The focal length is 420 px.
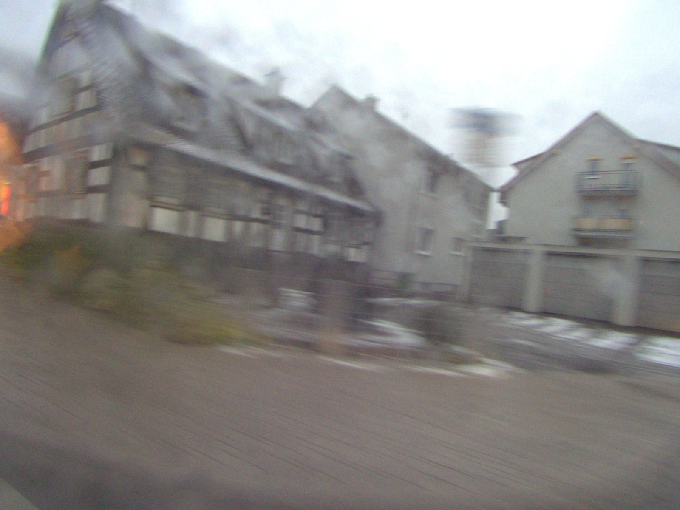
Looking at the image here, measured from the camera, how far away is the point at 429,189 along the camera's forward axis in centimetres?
2262

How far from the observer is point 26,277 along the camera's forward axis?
973 centimetres

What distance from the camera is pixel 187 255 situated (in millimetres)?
13086

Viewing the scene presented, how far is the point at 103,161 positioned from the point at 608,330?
15618 mm

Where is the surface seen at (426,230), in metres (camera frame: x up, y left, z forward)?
(1.17, -4.41, 21.16)

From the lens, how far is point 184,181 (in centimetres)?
1303

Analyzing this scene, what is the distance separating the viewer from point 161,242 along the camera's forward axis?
12.5 m

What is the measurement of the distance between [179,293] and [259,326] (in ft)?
4.74

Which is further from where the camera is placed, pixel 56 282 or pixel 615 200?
pixel 615 200

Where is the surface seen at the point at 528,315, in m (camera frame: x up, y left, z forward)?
(-2.16, -7.05, 15.36)

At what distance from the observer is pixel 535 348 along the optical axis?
9050 mm

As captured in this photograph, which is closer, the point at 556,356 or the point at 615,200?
the point at 556,356

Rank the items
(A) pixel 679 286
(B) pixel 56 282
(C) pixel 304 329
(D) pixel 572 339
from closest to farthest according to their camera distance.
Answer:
1. (C) pixel 304 329
2. (B) pixel 56 282
3. (D) pixel 572 339
4. (A) pixel 679 286

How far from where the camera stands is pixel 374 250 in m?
20.6

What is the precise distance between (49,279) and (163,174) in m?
5.14

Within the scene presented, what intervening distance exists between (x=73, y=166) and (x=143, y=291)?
910 cm

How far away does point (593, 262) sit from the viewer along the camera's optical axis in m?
14.7

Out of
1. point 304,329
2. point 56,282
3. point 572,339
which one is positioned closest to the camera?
point 304,329

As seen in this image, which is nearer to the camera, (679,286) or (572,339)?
(572,339)

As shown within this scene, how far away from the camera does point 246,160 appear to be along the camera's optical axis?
15.0 meters

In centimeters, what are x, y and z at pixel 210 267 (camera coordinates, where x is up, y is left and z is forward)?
(-38, 416, 1368)

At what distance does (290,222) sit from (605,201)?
23595 millimetres

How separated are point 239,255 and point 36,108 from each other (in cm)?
1109
